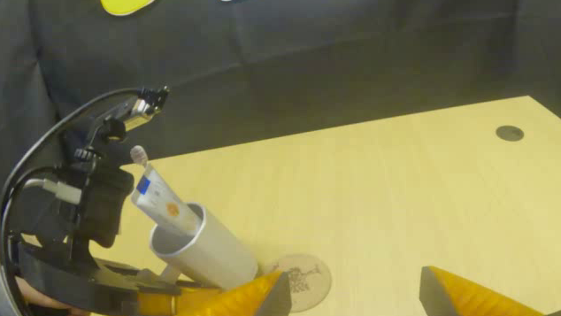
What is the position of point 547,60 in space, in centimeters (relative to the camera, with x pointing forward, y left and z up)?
(39.7, -59.7, 25.9)

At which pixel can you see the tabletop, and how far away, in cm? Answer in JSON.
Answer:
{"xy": [456, 200], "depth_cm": 31.7}

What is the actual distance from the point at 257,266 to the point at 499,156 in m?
0.400

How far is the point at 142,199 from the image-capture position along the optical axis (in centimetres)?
22.1

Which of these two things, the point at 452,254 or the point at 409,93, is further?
the point at 409,93

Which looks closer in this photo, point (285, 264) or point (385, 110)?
point (285, 264)

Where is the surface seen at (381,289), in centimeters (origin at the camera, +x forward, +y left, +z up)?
(25.6, -9.8, -15.9)

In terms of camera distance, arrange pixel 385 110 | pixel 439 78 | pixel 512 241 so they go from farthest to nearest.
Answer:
pixel 385 110, pixel 439 78, pixel 512 241

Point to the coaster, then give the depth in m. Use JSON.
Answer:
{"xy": [305, 280], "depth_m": 0.298}

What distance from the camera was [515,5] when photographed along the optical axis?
36.3 centimetres

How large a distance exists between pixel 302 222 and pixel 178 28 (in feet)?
1.935

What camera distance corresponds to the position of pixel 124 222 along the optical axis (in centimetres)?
51.9

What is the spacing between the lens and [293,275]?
1.012 feet

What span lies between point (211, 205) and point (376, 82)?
435 millimetres

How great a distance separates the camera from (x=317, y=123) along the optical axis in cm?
66.2

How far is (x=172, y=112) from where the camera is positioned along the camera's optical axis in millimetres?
737

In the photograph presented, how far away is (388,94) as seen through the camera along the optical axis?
0.573m

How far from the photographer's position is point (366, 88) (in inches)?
22.80

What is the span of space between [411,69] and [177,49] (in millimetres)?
564
